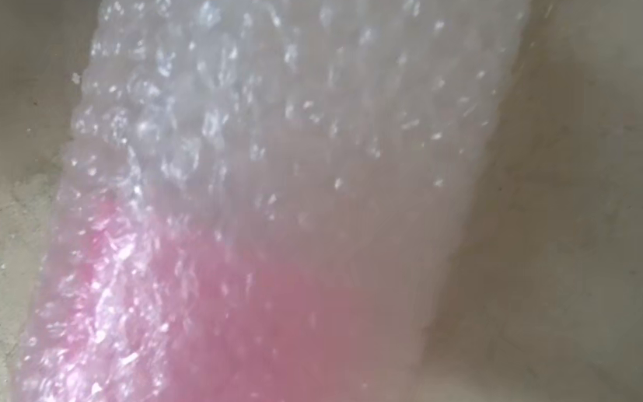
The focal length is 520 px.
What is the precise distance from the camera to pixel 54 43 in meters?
0.247

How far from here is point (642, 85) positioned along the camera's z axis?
0.632 ft

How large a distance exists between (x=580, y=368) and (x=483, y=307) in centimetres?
3.1

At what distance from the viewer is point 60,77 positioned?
0.242 metres

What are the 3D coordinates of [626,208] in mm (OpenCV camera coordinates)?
(88, 4, 185)

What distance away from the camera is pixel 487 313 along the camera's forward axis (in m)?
0.185

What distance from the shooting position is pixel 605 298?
180 mm

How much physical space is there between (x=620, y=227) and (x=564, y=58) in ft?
0.175

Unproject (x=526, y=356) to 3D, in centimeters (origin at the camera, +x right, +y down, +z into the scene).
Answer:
(6.2, 4.7, 18.0)

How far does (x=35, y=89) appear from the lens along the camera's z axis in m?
0.244

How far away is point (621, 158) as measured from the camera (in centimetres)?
18.9

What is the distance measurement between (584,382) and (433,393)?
4.2 centimetres

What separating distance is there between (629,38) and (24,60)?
24.7cm

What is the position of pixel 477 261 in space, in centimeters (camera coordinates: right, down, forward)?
(4.9, 2.0, 18.9)

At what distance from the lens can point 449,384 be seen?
0.182 metres

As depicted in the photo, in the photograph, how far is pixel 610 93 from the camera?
0.194 meters
